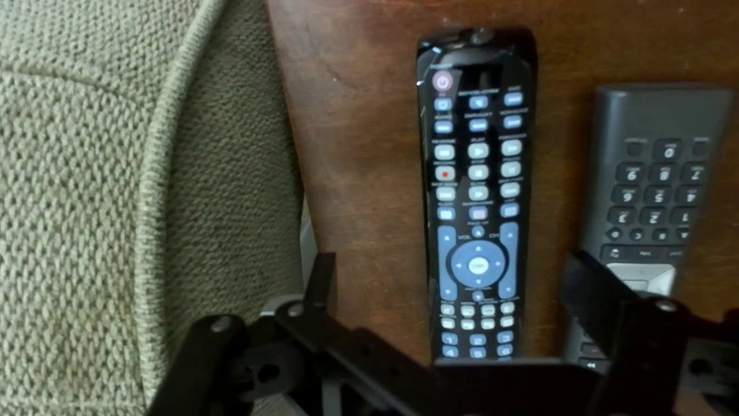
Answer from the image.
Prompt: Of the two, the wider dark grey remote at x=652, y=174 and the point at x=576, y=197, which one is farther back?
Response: the point at x=576, y=197

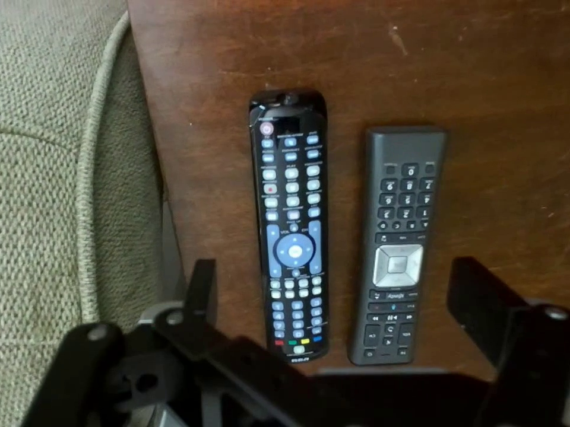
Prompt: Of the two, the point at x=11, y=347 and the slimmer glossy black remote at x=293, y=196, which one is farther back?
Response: the slimmer glossy black remote at x=293, y=196

